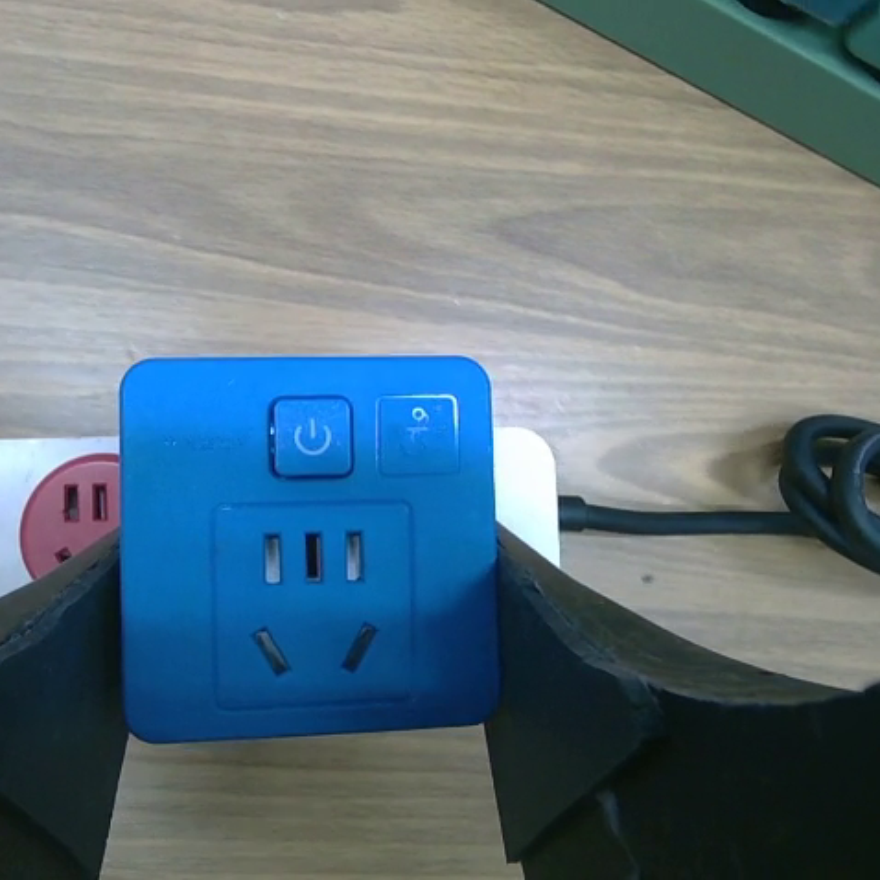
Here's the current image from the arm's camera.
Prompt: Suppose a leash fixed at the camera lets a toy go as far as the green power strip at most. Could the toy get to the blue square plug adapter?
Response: Yes.

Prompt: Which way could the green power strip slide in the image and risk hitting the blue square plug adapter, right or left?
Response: Left.

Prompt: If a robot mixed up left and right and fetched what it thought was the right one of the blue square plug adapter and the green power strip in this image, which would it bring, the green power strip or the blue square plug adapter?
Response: The blue square plug adapter.

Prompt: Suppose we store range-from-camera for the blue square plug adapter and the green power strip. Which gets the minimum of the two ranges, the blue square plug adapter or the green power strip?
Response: The blue square plug adapter.

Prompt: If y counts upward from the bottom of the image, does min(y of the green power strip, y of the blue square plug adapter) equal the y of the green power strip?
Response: No.

